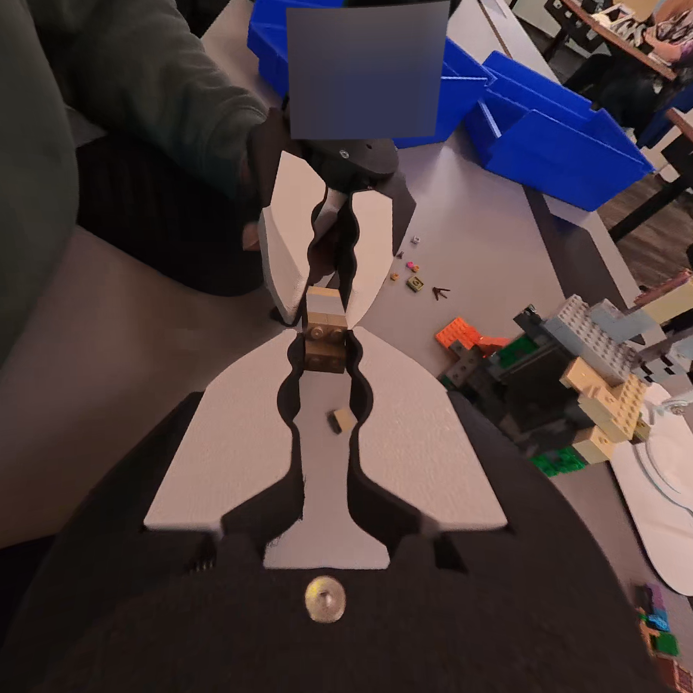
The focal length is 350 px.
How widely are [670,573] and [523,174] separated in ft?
1.934

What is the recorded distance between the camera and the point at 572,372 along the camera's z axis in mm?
254

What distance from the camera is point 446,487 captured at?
0.230 feet

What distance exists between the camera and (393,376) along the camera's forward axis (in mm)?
102

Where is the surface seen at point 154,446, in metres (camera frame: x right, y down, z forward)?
(-0.044, 0.023, 0.075)

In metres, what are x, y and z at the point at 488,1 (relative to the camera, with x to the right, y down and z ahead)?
(0.462, -1.143, 1.222)

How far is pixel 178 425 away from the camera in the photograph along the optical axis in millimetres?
81

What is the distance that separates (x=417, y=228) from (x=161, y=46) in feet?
0.990

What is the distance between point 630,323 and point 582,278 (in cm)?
32.5

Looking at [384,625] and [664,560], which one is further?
[664,560]

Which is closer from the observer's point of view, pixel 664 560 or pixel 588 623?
pixel 588 623

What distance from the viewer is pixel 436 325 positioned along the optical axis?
14.19 inches

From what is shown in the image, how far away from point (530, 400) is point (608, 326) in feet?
0.288

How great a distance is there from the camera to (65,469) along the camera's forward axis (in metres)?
0.176

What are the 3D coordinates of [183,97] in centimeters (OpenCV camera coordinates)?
(-12.8, -19.3, 26.8)

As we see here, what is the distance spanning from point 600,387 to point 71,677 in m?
0.280

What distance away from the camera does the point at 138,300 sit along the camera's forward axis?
0.799 feet

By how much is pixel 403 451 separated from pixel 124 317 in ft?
0.766

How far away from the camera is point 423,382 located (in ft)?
0.328

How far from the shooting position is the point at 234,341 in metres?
0.258
